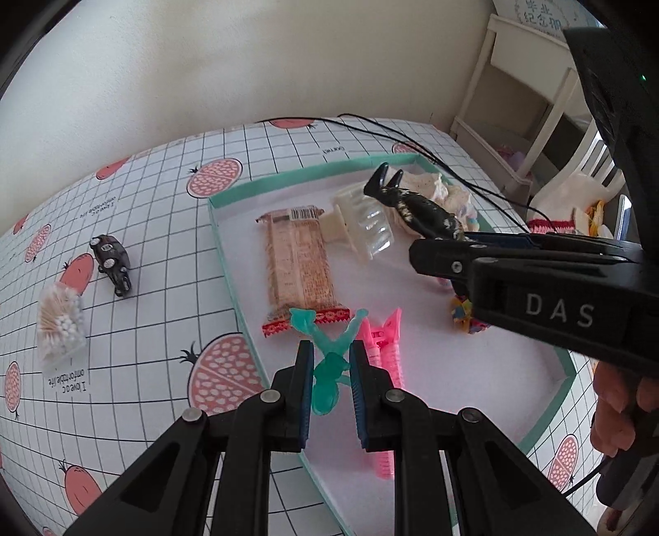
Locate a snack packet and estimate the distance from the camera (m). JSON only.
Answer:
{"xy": [297, 264], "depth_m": 0.165}

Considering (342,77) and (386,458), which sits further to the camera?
(342,77)

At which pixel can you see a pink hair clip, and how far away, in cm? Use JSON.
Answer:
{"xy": [385, 351], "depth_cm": 14.6}

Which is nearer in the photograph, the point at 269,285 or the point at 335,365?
the point at 335,365

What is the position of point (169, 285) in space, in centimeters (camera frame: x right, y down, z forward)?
(-13.0, 0.2, 17.7)

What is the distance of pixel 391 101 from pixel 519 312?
0.488 metres

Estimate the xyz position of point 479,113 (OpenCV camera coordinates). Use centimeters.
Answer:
(33.2, -37.2, 38.7)

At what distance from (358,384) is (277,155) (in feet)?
0.892

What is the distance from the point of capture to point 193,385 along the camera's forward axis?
14.5 centimetres

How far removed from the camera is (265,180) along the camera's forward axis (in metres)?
0.202

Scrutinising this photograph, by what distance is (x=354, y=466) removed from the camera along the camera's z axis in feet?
0.422

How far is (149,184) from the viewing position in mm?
234

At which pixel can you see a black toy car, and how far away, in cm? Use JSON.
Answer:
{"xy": [113, 264], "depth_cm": 14.5}

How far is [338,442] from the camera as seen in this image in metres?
0.136

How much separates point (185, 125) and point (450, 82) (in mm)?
508

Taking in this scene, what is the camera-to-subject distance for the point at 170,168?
9.86 inches

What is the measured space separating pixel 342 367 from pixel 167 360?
12.8 centimetres

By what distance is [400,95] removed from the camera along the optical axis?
14.62 inches

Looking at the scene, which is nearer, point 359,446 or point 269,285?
point 359,446

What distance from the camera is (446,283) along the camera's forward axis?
197 mm

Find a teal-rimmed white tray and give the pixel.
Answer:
(225, 256)
